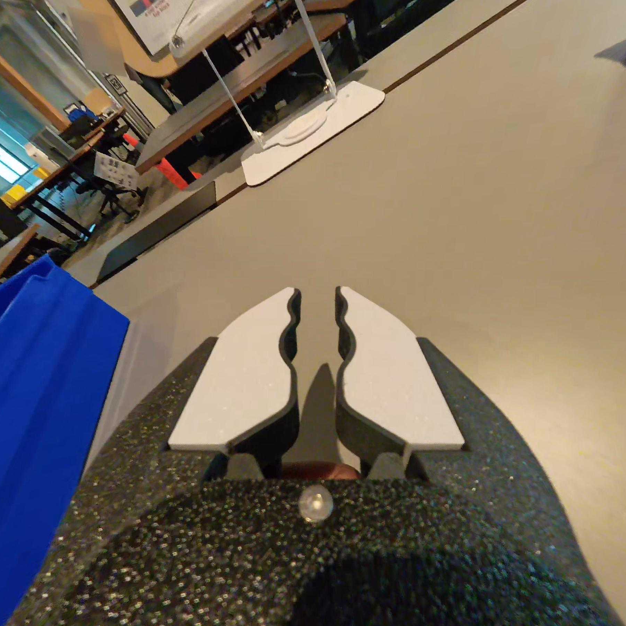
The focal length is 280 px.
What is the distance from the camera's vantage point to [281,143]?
43.7 centimetres

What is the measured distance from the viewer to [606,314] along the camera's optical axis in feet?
0.435

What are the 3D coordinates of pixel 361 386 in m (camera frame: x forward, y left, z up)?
(0.078, -0.014, -0.021)

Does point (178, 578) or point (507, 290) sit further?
point (507, 290)

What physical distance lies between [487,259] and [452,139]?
158 millimetres

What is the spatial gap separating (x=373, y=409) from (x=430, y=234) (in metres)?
0.180

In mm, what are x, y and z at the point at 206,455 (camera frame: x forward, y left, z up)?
(62, 23, -31)

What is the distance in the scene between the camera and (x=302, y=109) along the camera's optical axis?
0.506 meters

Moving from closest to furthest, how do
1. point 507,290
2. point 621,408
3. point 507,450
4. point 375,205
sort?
point 507,450 → point 621,408 → point 507,290 → point 375,205

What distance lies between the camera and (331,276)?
0.234 m

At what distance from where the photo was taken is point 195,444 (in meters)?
0.064

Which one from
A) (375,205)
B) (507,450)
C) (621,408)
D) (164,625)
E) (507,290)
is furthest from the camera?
(375,205)

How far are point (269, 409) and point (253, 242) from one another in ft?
0.920

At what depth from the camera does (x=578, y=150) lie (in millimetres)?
192

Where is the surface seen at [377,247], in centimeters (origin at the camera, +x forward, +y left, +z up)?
(22.8, -5.3, 5.4)

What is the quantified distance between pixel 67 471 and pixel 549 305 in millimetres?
358

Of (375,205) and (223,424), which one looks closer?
(223,424)

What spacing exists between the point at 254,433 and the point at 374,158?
0.322 meters

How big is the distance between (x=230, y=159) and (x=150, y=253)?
237mm

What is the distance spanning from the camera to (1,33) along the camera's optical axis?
4.735m

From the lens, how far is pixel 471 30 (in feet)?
1.236

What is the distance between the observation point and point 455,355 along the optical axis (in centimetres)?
15.4
